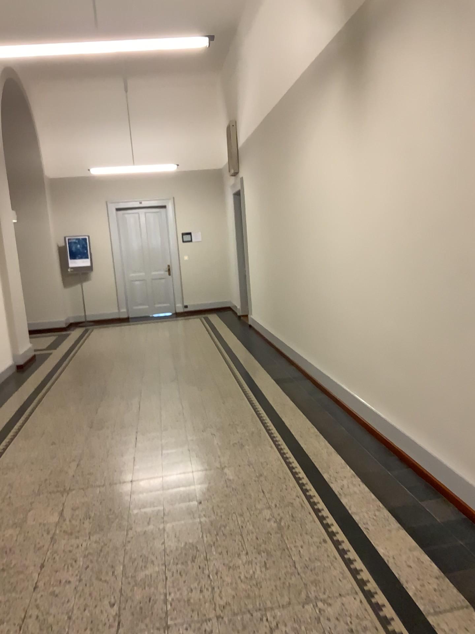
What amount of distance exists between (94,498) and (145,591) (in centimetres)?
104

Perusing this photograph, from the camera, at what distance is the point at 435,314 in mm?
2957

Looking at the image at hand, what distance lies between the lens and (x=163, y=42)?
3.55m

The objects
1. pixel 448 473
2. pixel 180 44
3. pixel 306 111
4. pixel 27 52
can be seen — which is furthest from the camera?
pixel 306 111

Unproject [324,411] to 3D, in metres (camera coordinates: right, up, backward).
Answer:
(0.76, -0.88, -4.60)

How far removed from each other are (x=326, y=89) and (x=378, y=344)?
2153 mm

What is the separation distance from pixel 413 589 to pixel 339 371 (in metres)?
2.55

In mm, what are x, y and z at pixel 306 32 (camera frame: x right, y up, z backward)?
(609, 2400, -4578)

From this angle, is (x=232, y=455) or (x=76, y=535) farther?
(x=232, y=455)

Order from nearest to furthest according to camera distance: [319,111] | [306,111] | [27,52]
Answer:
1. [27,52]
2. [319,111]
3. [306,111]

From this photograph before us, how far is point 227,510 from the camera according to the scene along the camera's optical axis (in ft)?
9.86

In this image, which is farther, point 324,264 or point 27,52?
point 324,264

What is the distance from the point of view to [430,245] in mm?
2932

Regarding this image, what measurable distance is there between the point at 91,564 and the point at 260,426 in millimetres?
1959

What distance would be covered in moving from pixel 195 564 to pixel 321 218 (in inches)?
126

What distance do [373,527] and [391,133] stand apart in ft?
7.47

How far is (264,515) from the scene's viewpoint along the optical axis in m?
2.92

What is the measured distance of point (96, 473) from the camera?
3625 millimetres

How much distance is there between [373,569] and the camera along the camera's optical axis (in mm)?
2379

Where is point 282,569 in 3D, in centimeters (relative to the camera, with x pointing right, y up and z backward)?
(21, -119, -244)

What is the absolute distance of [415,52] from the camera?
9.47 ft

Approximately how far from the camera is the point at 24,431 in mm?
4555
